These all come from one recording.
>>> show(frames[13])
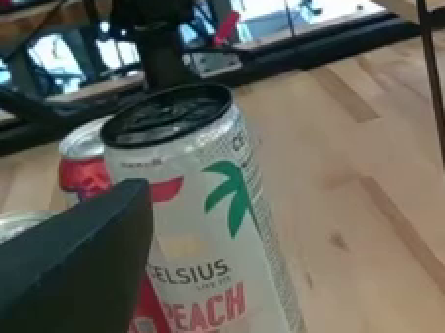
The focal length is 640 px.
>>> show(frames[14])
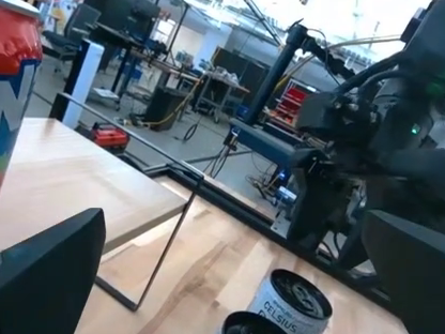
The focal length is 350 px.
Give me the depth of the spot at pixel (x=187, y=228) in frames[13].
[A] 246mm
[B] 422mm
A

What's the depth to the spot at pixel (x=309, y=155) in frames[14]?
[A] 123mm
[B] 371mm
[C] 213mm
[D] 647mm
B

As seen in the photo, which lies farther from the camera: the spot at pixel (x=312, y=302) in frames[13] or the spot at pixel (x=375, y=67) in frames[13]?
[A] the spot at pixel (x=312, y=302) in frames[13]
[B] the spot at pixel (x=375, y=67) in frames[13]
B

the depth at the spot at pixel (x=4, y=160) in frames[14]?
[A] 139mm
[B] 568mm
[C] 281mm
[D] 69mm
A

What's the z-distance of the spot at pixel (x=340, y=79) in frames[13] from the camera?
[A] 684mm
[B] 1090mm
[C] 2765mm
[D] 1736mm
A

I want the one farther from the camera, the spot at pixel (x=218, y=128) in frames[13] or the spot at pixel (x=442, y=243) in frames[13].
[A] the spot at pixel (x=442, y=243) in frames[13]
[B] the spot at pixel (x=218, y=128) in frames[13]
A

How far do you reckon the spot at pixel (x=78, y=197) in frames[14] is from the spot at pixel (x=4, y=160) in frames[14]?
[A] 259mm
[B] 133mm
B

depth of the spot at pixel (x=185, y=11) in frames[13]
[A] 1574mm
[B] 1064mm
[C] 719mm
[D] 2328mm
C

